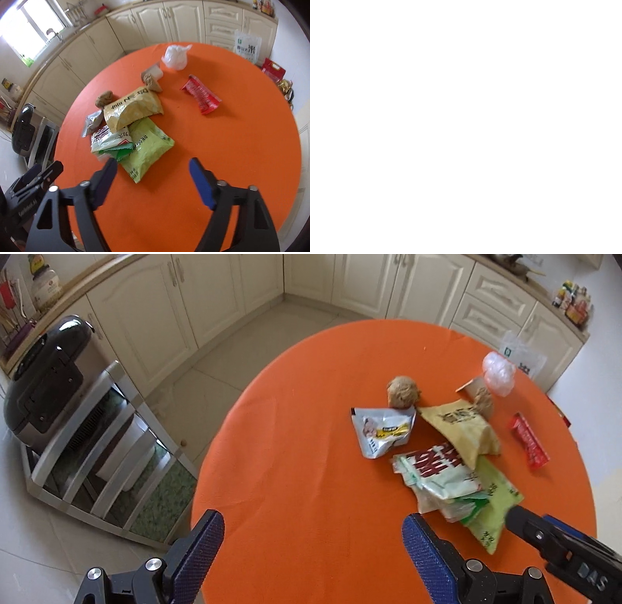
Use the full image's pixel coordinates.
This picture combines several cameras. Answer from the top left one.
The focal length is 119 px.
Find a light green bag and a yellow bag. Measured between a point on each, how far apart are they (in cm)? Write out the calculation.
Light green bag: pixel (149, 149), depth ≈ 15.5 cm
Yellow bag: pixel (133, 108), depth ≈ 18.0 cm
Difference in the image plane ≈ 6.3 cm
Depth difference = 18.0 - 15.5 = 2.5 cm
Total distance = √(difference in the image plane² + depth difference²) = √(6.3² + 2.5²) = 6.8 cm
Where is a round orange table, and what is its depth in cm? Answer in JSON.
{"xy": [232, 155], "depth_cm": 13.4}
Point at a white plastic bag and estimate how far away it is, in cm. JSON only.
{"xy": [175, 57], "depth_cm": 19.0}
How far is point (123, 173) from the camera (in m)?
0.164
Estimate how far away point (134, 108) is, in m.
0.181
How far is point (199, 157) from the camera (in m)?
0.146
